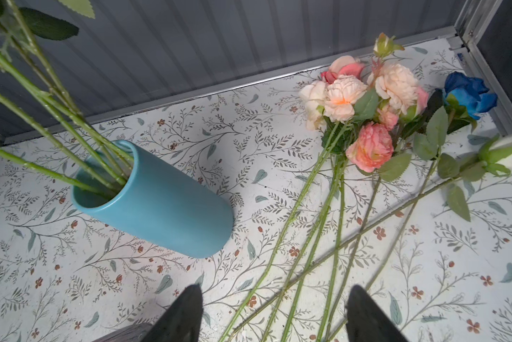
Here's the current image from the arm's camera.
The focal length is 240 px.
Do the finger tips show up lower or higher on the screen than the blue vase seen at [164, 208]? lower
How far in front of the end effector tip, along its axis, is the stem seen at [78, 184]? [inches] about 4.9in
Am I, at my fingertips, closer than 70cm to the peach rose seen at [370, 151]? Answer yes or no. yes
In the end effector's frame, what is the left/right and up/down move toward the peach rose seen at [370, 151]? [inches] 5.3in right; 2.1in down
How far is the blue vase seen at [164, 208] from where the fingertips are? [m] about 0.194m
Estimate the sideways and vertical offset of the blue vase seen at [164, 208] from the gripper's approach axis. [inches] 4.6in left; 2.5in down
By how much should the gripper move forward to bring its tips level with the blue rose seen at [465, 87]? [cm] about 29.5cm
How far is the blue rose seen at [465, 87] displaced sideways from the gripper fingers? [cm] 27.2cm right
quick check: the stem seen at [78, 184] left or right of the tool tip left
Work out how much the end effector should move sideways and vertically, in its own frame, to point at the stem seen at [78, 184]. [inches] 7.2in left; 1.1in down
